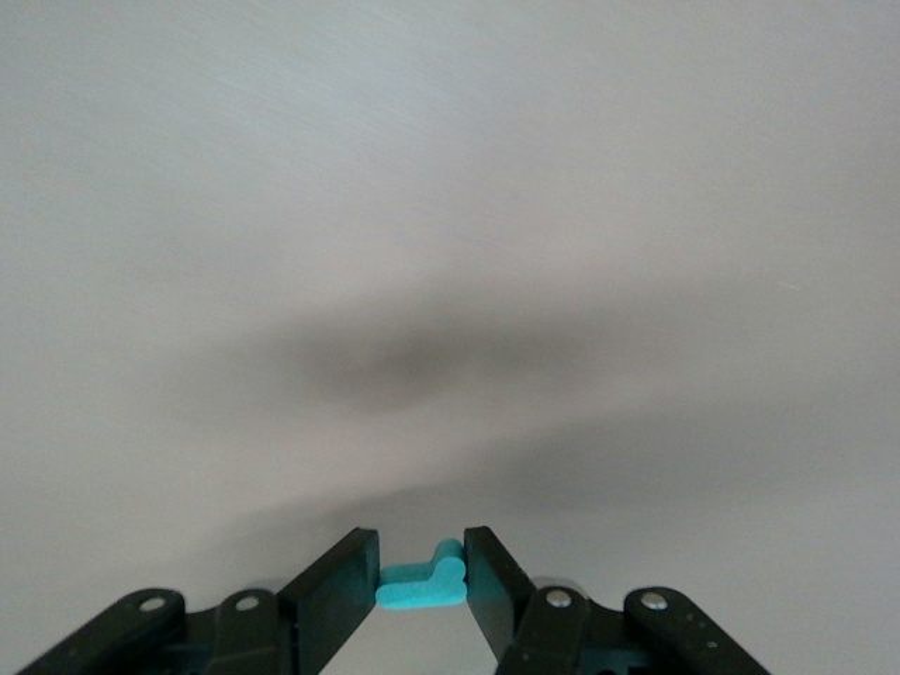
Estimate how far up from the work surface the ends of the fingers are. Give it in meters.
About 0.025 metres
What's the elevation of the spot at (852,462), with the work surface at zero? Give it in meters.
About 0.000 metres
